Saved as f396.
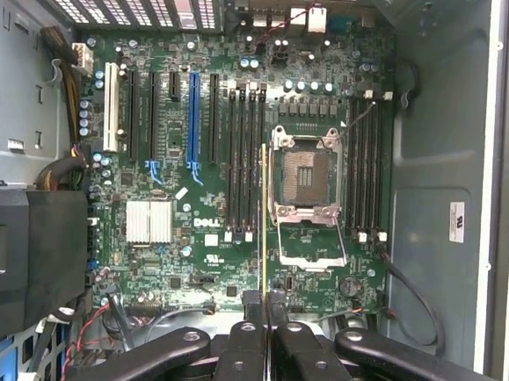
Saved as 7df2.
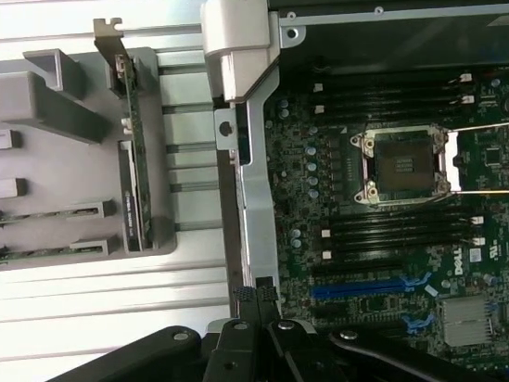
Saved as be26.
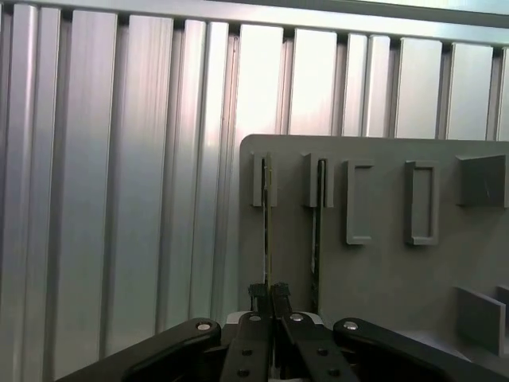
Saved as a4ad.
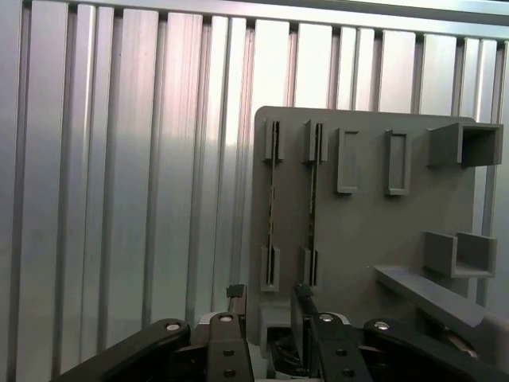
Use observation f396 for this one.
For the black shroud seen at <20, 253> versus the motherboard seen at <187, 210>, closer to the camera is the black shroud.
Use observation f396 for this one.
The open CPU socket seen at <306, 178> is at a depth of 362 millimeters.
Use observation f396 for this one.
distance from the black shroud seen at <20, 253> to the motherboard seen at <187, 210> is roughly 157 millimeters
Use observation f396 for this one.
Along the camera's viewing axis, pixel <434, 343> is 279 millimeters out.
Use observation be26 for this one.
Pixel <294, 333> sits 97 millimeters from the camera.
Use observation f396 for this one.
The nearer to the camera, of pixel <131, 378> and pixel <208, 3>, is pixel <131, 378>.
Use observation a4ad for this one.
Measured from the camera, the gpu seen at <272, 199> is 274 millimeters away.
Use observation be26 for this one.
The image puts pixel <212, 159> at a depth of 228 millimeters.
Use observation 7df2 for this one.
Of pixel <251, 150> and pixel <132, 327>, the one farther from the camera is pixel <132, 327>.
